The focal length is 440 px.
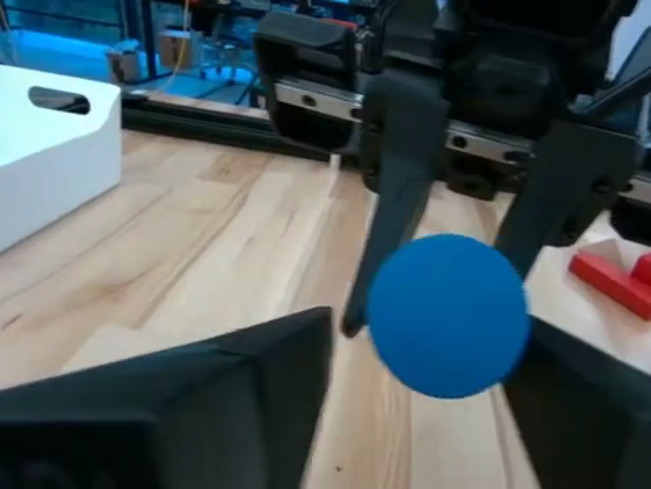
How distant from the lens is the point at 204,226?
366 millimetres

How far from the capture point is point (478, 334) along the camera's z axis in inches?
2.88

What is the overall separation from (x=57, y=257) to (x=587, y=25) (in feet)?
1.064

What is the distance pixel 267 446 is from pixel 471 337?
0.121 feet

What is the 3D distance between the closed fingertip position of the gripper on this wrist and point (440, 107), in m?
0.070

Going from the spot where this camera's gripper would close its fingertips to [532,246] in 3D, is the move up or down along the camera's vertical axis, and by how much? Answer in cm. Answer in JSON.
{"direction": "up", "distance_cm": 2.0}

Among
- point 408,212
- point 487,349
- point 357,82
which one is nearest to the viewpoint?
point 487,349

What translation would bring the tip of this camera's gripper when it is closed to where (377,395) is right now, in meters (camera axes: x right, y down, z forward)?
(0.006, 0.059, 0.119)

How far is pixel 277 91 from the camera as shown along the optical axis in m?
0.171

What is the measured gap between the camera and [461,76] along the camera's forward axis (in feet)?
0.478

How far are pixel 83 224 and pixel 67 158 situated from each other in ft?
0.164

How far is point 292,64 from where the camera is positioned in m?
0.161

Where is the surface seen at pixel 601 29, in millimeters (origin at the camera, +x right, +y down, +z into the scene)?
(87, -68, 130)

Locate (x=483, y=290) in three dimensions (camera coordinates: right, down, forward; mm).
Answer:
(27, 8, 74)

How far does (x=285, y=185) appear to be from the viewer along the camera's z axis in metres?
0.457

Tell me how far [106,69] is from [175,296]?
4.201m

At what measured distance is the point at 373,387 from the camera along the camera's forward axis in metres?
0.231

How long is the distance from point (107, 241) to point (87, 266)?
0.115 ft

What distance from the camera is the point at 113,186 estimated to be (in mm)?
410

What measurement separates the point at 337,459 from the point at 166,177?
0.335 meters

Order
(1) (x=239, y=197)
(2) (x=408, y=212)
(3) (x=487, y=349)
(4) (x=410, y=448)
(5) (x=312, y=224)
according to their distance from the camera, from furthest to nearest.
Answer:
(1) (x=239, y=197)
(5) (x=312, y=224)
(4) (x=410, y=448)
(2) (x=408, y=212)
(3) (x=487, y=349)

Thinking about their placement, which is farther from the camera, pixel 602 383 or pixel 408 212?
pixel 408 212

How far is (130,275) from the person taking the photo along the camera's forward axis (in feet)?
0.984

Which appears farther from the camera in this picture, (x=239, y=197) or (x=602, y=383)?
(x=239, y=197)

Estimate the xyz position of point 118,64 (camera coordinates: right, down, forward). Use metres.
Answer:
(-1.696, -1.485, 3.818)

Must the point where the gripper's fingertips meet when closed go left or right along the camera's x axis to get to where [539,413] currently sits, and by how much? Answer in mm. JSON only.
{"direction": "right", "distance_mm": 18}

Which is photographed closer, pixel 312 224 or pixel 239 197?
pixel 312 224
